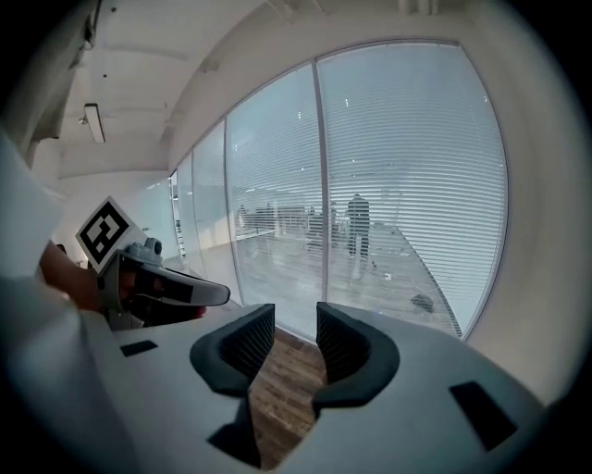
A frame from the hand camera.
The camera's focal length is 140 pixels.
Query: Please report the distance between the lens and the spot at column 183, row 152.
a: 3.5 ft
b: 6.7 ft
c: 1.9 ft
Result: b
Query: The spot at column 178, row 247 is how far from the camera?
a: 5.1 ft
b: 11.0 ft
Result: b
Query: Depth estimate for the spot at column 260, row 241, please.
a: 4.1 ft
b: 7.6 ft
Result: a
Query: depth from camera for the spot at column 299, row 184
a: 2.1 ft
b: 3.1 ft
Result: b
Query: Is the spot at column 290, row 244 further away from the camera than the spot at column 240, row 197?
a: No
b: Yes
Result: a
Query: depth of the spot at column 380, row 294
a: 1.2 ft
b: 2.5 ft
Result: b
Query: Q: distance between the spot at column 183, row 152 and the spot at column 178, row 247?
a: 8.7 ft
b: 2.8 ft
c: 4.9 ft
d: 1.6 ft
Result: a
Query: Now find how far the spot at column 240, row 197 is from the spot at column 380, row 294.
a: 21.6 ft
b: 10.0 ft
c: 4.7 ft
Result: c
